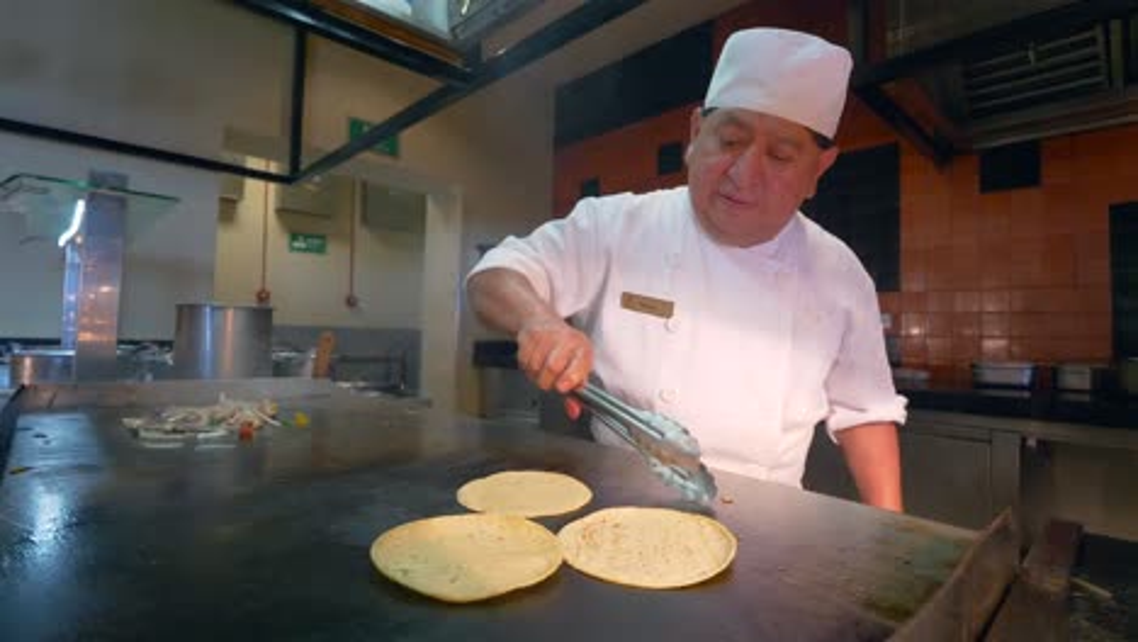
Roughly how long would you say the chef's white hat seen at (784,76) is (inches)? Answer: 8 inches
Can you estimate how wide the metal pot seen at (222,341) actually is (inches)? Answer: 10 inches
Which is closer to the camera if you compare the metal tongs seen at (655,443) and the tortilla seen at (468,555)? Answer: the tortilla
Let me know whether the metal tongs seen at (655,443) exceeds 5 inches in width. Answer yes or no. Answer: no
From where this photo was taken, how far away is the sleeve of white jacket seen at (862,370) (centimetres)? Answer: 114 centimetres
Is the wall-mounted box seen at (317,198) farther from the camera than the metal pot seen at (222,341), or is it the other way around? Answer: the wall-mounted box
